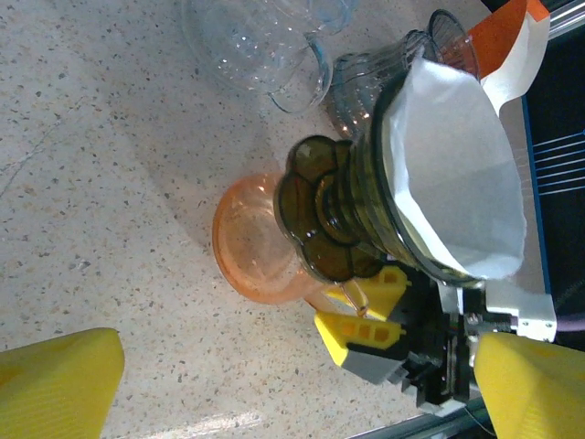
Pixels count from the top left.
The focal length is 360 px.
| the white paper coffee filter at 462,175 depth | 6 in |
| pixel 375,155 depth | 5 in |
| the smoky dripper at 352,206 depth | 6 in |
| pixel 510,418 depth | 3 in |
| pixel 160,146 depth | 10 in |
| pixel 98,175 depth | 9 in |
